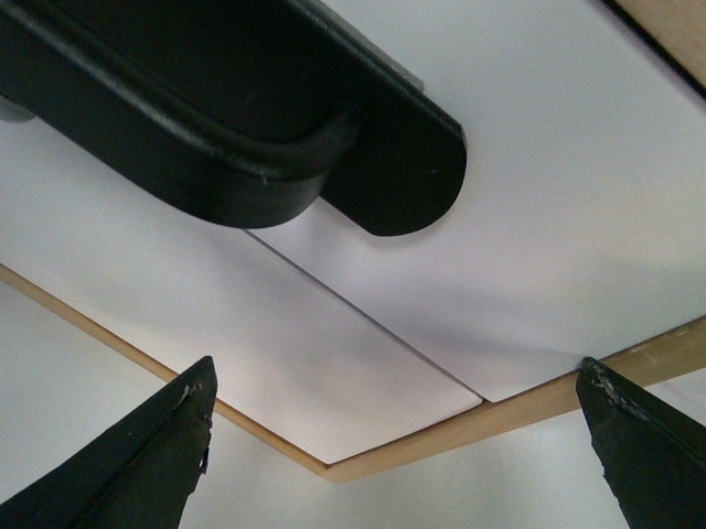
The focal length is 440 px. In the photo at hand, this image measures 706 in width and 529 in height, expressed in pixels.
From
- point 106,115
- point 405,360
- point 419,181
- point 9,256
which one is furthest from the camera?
point 9,256

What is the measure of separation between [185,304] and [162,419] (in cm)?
6.6

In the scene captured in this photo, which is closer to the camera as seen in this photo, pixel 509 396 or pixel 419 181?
pixel 419 181

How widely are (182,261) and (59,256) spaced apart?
59 millimetres

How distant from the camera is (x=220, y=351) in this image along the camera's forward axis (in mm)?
153

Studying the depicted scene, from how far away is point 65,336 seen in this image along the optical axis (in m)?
0.18

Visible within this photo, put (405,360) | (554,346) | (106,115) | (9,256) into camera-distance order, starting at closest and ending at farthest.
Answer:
(106,115) < (554,346) < (405,360) < (9,256)

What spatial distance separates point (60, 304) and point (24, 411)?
4.2 centimetres

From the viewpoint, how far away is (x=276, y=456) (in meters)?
0.20

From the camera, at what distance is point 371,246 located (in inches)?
3.71

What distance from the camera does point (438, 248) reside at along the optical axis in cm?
8.9

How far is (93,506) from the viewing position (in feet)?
0.20

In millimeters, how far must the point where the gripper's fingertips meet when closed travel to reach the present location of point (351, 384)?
40

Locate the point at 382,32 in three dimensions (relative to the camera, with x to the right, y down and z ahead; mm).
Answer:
(4, -35, 65)

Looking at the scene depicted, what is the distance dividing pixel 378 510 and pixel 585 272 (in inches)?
6.84

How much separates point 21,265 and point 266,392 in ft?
0.34

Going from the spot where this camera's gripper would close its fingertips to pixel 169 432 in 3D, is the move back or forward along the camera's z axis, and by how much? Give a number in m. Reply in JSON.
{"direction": "back", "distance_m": 0.020}

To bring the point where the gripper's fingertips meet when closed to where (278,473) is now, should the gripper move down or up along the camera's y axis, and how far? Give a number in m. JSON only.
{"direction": "down", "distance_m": 0.068}

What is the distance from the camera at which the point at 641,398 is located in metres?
0.08

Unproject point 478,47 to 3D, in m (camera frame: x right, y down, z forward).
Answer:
(0.018, -0.031, 0.062)

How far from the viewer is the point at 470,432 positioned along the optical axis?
0.13 metres

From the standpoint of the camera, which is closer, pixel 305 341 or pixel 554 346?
pixel 554 346

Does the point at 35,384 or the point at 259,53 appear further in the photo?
the point at 35,384

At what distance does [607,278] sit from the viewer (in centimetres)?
8.0

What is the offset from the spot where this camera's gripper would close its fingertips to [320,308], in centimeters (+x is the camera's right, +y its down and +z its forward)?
(-1.7, -1.2, 1.6)

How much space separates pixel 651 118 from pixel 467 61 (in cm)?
2.7

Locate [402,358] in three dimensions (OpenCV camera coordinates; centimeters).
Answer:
(1.3, 2.4, 11.9)
